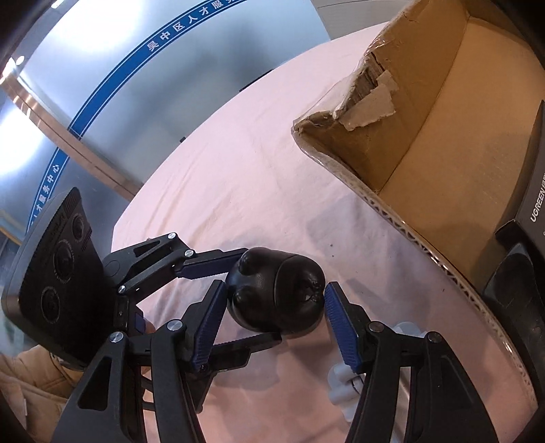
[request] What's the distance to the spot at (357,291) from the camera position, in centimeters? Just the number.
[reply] 12.8
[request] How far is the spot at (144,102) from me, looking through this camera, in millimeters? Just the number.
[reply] 951
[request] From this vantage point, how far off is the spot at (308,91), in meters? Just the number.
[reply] 0.296
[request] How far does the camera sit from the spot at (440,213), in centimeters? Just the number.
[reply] 11.7
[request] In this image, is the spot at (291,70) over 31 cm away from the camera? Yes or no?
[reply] yes
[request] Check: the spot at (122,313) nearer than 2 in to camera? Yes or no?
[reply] no
